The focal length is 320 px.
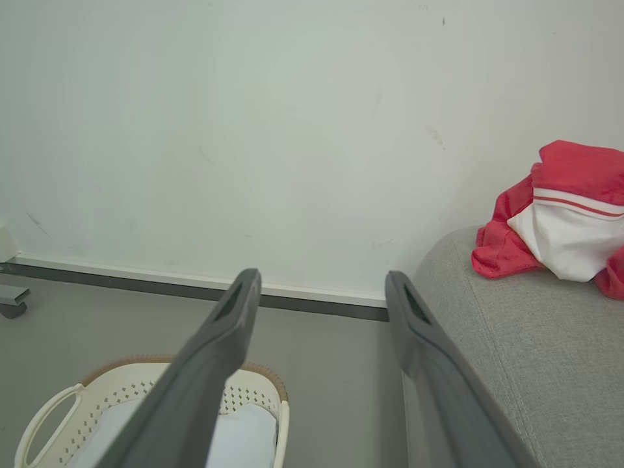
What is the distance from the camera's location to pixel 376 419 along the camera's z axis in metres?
0.539

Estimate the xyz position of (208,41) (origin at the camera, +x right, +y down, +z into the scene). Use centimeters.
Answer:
(-17.1, -31.8, 54.6)

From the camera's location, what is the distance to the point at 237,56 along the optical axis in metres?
0.549

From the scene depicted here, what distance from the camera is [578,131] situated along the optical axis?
0.503 m

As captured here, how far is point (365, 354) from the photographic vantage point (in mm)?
667

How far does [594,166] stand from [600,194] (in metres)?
0.034

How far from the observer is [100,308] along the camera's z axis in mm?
786

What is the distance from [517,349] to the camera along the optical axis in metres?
0.261

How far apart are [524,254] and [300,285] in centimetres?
50.9

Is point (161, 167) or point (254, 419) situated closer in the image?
point (254, 419)

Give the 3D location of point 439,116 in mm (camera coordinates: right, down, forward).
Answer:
(213, -197, 535)

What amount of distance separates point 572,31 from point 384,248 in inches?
18.12

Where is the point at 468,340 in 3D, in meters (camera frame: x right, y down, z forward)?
(0.157, 0.107, 0.302)

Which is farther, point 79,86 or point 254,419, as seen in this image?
point 79,86

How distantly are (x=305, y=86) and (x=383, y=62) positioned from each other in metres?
0.132

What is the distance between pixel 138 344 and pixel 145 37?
59.9 cm

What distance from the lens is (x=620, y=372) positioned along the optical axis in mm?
215

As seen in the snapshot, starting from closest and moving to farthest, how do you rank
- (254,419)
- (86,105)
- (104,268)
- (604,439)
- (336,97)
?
(604,439), (254,419), (336,97), (86,105), (104,268)

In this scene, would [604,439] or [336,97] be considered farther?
[336,97]

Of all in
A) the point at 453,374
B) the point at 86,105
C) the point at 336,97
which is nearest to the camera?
the point at 453,374

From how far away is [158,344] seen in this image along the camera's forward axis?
0.687 meters

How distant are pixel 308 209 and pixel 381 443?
1.488ft

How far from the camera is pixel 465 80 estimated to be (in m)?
0.504
